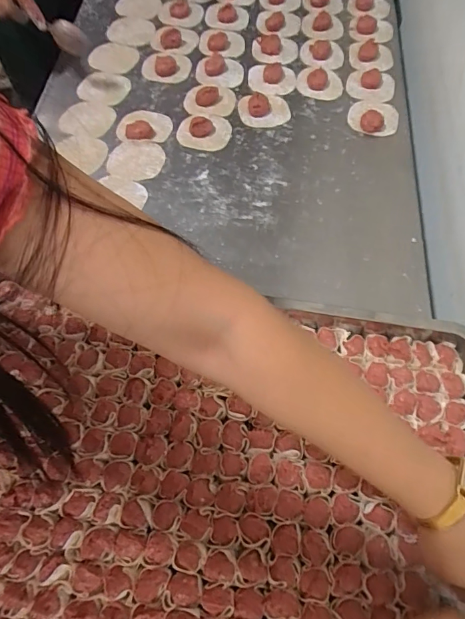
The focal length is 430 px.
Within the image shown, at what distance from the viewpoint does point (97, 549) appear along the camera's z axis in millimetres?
398

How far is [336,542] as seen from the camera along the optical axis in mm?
416

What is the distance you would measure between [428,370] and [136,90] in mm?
645

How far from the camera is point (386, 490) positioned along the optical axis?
308mm

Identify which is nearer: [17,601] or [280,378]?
[280,378]

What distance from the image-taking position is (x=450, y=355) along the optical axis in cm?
49.6

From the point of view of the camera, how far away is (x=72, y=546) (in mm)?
404

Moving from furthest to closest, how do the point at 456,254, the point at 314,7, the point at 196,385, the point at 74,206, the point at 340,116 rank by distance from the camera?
1. the point at 314,7
2. the point at 340,116
3. the point at 456,254
4. the point at 196,385
5. the point at 74,206

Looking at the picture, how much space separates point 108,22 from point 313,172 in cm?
52.9

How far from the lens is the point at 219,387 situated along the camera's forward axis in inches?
18.68

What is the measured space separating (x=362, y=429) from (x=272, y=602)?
0.212 meters

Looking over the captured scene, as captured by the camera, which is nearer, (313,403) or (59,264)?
(59,264)

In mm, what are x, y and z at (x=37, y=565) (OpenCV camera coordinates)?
(-179, 235, 398)

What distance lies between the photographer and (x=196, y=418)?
1.521 ft

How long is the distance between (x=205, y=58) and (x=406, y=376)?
656 millimetres

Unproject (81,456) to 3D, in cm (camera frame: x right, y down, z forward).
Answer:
(-15.3, 15.0, 43.9)

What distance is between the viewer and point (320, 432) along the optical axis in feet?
0.962

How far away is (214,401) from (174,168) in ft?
1.228

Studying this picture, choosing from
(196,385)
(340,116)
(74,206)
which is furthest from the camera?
(340,116)

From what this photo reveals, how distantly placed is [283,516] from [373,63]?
2.549ft

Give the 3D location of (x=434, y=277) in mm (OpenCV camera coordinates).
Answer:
(300, -47, 642)

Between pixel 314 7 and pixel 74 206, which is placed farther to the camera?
pixel 314 7

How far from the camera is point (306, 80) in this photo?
776 millimetres
